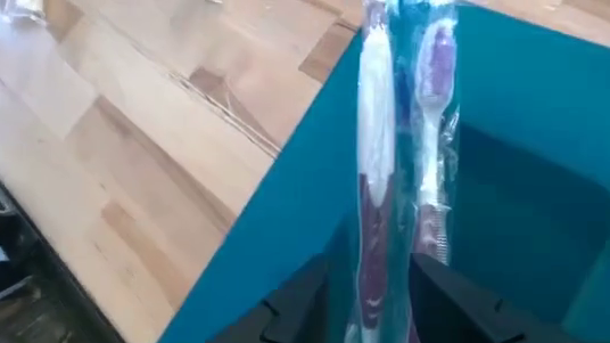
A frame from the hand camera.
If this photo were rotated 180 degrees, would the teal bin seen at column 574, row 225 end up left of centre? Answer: yes
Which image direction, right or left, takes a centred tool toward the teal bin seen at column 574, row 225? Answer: right
